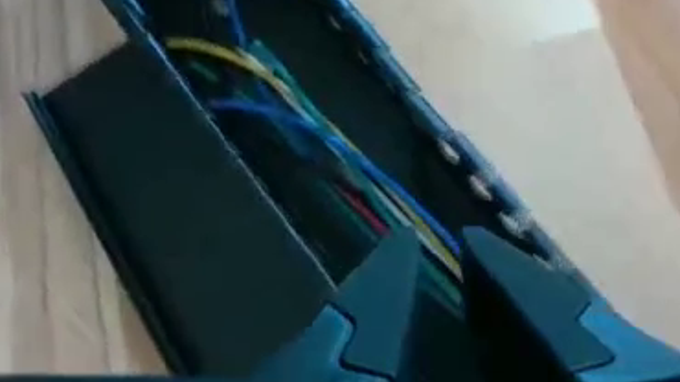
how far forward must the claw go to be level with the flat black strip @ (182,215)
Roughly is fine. roughly 9 cm
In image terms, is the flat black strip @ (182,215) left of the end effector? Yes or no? yes
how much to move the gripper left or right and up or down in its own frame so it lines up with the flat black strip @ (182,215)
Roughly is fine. 8 cm left; 3 cm down
